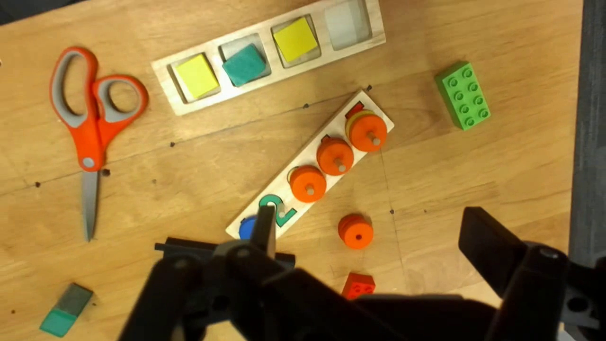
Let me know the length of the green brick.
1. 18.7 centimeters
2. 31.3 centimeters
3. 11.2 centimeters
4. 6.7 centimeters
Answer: 4
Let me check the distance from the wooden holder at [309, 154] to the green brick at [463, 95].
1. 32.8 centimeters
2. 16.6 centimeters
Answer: 2
